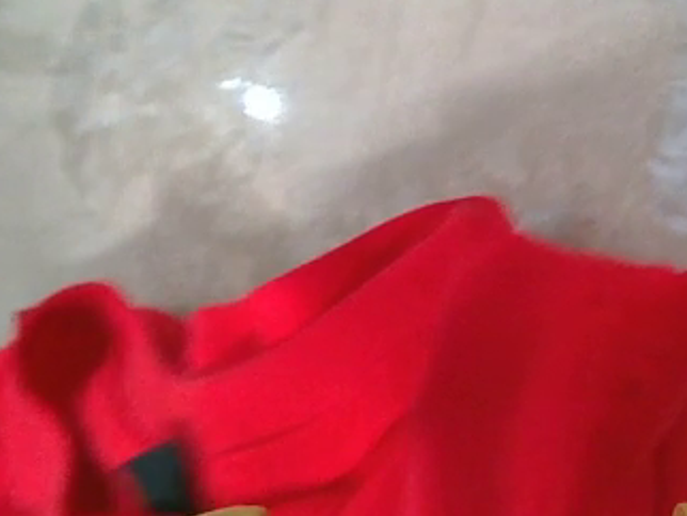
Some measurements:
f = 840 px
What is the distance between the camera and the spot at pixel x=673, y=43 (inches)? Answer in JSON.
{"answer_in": 6}

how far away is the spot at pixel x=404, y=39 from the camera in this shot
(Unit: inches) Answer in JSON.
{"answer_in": 8}

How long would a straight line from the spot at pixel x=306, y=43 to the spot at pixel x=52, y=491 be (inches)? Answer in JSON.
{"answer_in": 5}

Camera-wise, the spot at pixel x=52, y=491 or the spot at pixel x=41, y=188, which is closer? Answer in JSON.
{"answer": "spot at pixel x=52, y=491"}

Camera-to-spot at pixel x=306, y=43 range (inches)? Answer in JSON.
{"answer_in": 9}

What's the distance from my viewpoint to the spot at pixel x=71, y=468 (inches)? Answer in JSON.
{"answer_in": 8}

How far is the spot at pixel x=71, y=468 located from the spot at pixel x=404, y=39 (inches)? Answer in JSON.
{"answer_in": 5}

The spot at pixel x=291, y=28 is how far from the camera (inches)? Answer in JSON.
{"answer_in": 9}

